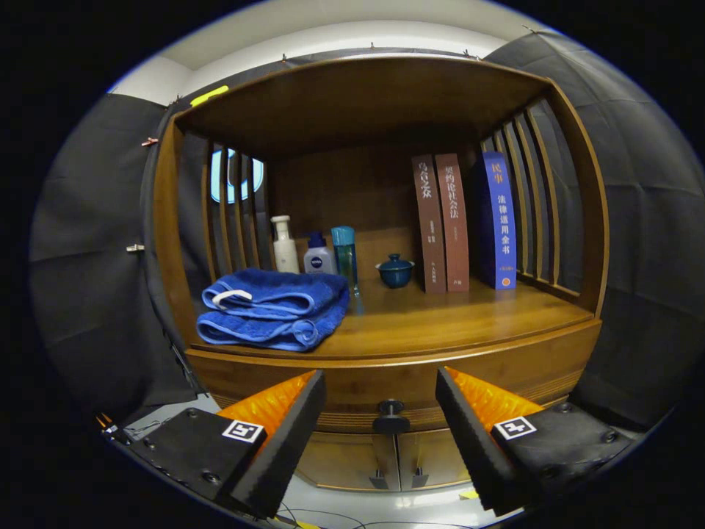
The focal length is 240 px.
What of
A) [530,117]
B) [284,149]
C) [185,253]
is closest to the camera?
[530,117]

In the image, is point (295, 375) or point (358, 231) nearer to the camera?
point (295, 375)

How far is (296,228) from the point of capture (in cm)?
56.9

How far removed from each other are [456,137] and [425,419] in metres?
0.613

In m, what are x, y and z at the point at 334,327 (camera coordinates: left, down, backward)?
(0.023, 0.086, -0.280)

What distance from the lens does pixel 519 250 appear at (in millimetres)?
377

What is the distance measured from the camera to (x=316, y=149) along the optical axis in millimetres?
506

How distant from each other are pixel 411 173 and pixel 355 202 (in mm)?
150

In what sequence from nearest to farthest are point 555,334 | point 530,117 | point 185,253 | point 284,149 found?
point 555,334 → point 530,117 → point 284,149 → point 185,253

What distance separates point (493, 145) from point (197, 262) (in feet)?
3.940

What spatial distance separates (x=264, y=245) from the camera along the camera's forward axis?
1.772ft

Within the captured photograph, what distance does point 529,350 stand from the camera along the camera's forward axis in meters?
0.176

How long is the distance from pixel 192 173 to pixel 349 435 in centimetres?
126.0

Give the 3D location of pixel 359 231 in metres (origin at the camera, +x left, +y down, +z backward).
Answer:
(-0.015, -0.086, -0.546)

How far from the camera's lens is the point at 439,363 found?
0.634 feet

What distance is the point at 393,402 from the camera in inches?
8.00

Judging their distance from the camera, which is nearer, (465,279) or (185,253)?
(465,279)

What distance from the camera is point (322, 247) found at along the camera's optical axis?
17.95 inches

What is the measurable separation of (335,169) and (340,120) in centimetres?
17.1

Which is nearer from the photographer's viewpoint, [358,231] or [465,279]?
[465,279]

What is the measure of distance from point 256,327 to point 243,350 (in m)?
0.038

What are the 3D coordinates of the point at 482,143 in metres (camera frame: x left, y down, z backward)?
(-0.300, -0.341, -0.447)

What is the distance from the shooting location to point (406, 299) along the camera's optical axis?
1.201 ft
